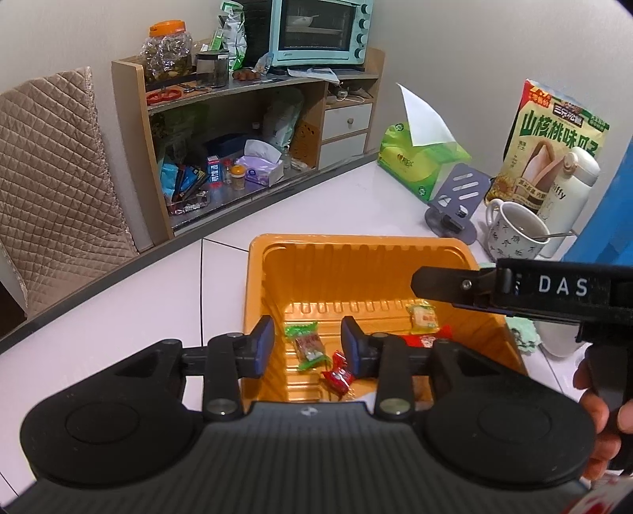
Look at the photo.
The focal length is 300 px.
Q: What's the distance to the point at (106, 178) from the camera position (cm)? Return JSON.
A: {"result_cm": 66.7}
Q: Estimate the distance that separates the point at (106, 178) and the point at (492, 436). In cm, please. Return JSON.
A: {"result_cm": 90.1}
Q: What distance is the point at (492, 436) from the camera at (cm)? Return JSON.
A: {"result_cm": 4.2}
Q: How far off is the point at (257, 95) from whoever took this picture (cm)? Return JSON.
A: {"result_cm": 109.0}
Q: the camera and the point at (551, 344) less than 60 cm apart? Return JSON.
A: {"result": true}
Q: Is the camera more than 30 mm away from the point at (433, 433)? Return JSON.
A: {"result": true}
